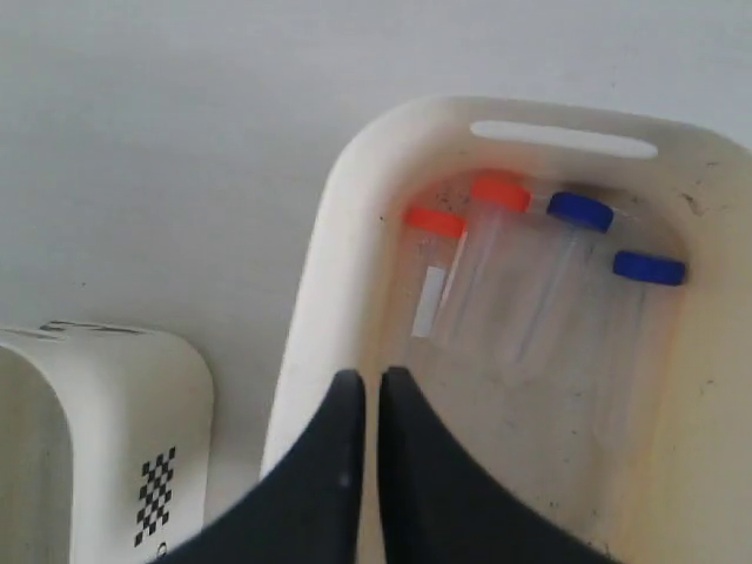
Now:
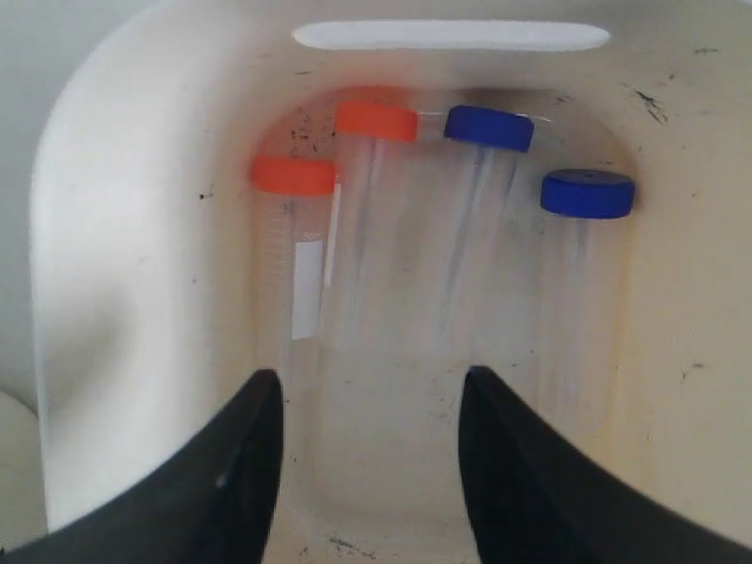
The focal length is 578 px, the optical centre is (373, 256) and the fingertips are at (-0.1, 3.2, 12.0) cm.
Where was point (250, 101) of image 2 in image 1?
[423, 165]
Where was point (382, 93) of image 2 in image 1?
[507, 176]
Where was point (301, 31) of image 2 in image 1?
[476, 123]
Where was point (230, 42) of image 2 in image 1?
[435, 124]
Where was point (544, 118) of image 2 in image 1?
[622, 210]
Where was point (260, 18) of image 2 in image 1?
[457, 112]
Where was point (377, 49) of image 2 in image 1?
[515, 140]
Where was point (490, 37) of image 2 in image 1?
[586, 138]
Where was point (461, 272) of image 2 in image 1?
[545, 314]
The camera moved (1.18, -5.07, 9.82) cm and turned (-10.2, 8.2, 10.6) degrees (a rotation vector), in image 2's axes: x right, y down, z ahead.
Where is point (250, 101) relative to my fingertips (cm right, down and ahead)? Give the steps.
Match in image 1: (423, 165)
Lens distortion: small
Without the rotation = (423, 165) rotated by (10.2, -8.2, -10.6) degrees = (313, 55)
Parallax in x = 313 - 250 = 63 px
Pixels from centre = 313 - 373 = -60 px
Depth = (focal length · move right - pixels from centre · move ahead) / parallax = (578 · 1.18 - (-60) · 9.82) / 63 = (682.04 - (-589.2)) / 63 = 1271.24 / 63 = 20.2 cm
Right of the camera = (x - centre x) · depth / focal length = (250 - 373) · 20.2 / 578 = -4.3 cm
Down from the camera = (y - centre y) · depth / focal length = (101 - 256) · 20.2 / 578 = -5.4 cm
From the fingertips = (right, down, depth) - fingertips = (-4.3, -5.4, 20.2) - (-0.1, 3.2, 12.0) = (-4.2, -8.6, 8.2) cm
Between the fingers? no
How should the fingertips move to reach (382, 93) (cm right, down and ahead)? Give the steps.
Match in image 1: (507, 176)
Lens distortion: small
Without the rotation = (507, 176) rotated by (10.2, -8.2, -10.6) degrees = (399, 54)
Parallax in y = 54 - 93 = -39 px
Pixels from centre = 54 - 256 = -202 px
Depth = (focal length · move down - pixels from centre · move ahead) / parallax = (578 · (-5.07) - (-202) · 9.82) / (-39) = (-2930.46 - (-1983.64)) / (-39) = -946.82 / (-39) = 24.3 cm
Right of the camera = (x - centre x) · depth / focal length = (382 - 373) · 24.3 / 578 = 0.4 cm
Down from the camera = (y - centre y) · depth / focal length = (93 - 256) · 24.3 / 578 = -6.9 cm
From the fingertips = (right, down, depth) - fingertips = (0.4, -6.9, 24.3) - (-0.1, 3.2, 12.0) = (0.5, -10.1, 12.3) cm
Between the fingers? no
